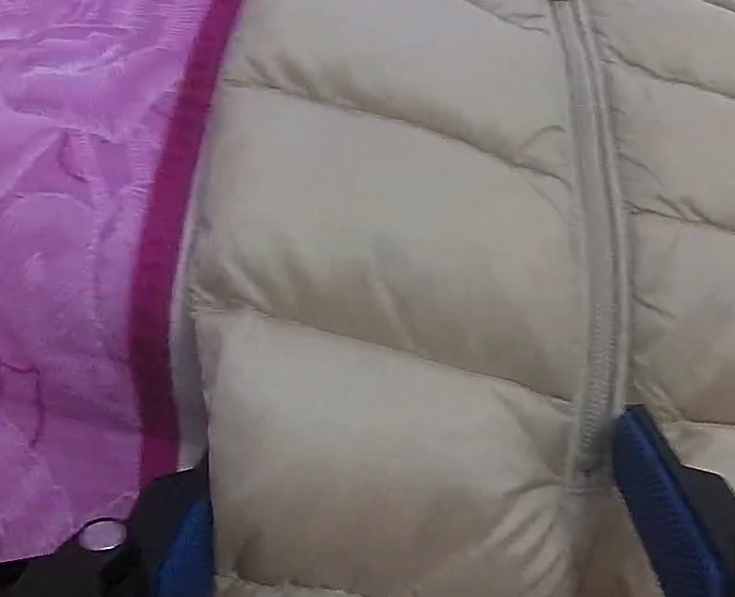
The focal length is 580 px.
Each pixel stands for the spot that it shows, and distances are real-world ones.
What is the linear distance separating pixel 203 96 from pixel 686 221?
0.117m

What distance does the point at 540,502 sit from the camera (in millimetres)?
96

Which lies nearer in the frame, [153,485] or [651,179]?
[153,485]

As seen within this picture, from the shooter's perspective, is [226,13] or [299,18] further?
[226,13]

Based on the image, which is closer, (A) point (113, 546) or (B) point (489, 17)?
(A) point (113, 546)

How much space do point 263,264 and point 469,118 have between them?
54mm

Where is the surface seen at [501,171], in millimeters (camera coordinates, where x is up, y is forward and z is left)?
(26, 116, -27)

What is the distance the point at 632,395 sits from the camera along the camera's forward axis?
0.107m

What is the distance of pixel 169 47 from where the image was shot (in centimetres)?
13.3

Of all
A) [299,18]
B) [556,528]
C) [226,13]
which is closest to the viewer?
[556,528]

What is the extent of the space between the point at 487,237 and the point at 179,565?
0.079 meters

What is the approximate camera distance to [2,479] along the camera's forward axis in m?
0.098

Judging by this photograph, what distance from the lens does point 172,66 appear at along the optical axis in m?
0.131

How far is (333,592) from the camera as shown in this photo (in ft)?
0.288

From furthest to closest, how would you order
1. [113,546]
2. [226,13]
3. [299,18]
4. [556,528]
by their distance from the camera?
[226,13], [299,18], [556,528], [113,546]

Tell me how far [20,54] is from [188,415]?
10.5cm

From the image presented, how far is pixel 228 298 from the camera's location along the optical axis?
9.9 centimetres

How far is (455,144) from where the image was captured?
11.6 centimetres

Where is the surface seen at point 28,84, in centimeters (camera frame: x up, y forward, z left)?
(5.2, 12.2, 8.6)

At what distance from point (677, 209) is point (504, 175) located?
1.73 inches

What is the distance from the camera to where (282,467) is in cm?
9.0

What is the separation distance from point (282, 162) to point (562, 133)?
63 mm

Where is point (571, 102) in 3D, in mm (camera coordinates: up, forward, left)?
(47, 128, -48)
